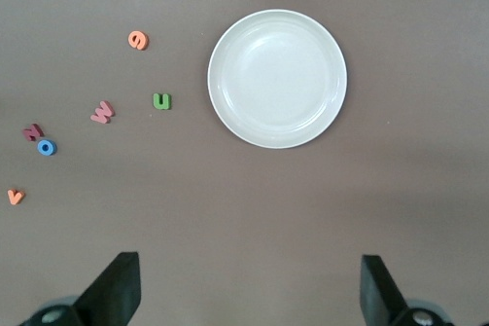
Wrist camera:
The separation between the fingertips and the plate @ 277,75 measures 41.4cm.
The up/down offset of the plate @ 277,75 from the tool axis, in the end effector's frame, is 8.8cm up.
